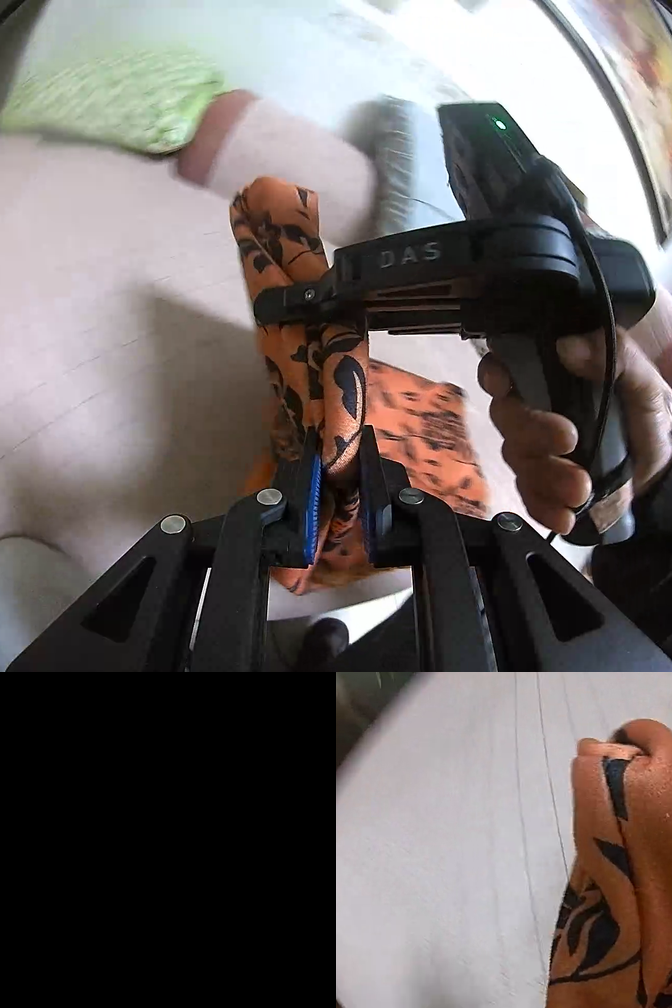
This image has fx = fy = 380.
How do the pale cushion at <466, 884> and the surface at <503, 958> compare, which is closer to the camera?
The surface at <503, 958>.
Is the surface at <370, 792> further away from the camera than the surface at <506, 772>? Return a boolean.
True
How far is the surface at <359, 843> located from the pale cushion at <466, 884>?
About 26.5 centimetres.
Need depth of the surface at <359, 843> from the camera.
About 57.4 centimetres.
please estimate depth for the surface at <343, 911>
About 51.7 centimetres.
